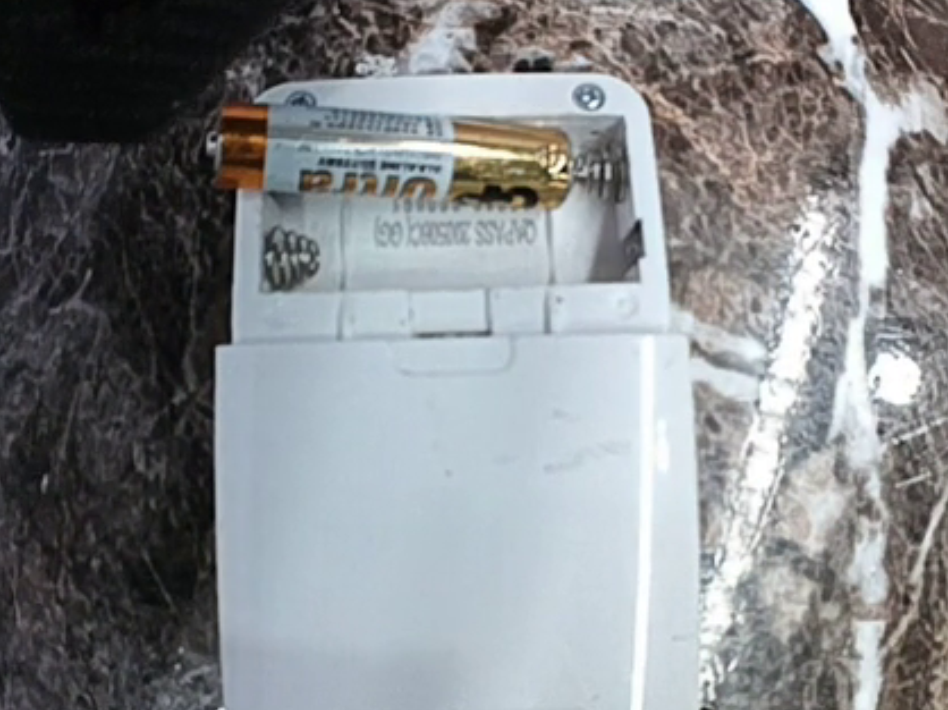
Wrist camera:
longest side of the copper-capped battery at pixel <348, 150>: 43 mm.
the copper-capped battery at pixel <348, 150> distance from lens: 85 mm.
